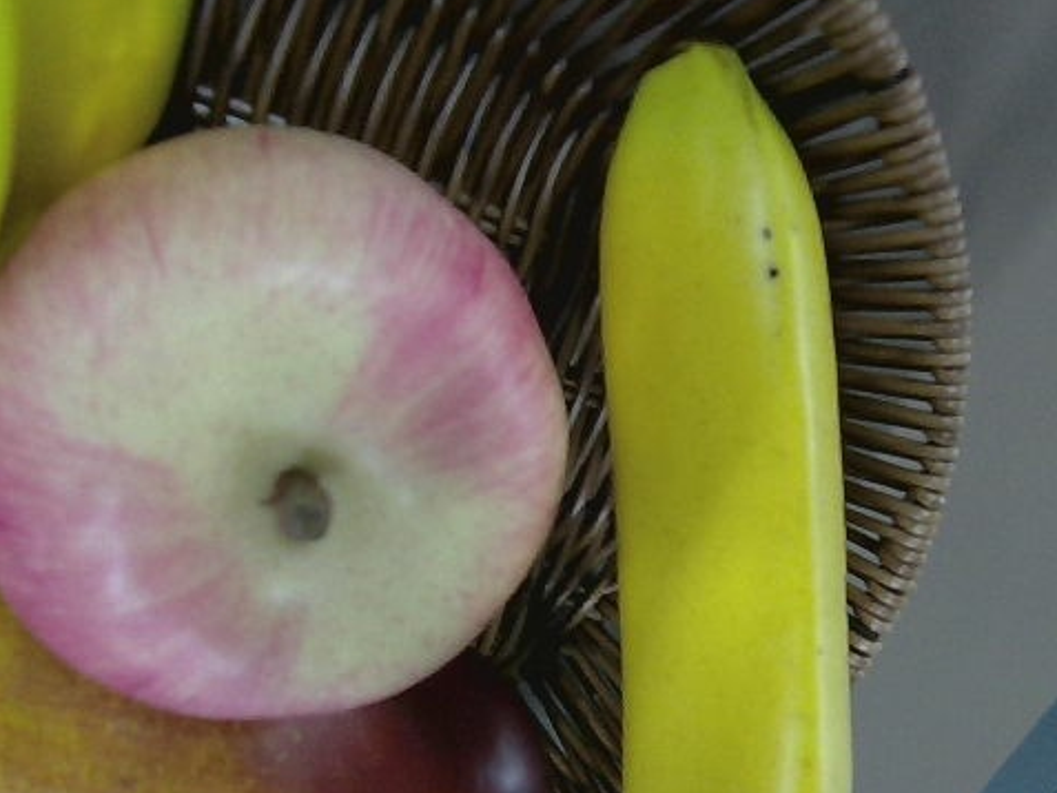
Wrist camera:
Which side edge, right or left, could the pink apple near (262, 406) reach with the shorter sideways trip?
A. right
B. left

B.

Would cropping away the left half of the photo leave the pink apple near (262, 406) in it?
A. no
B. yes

A.

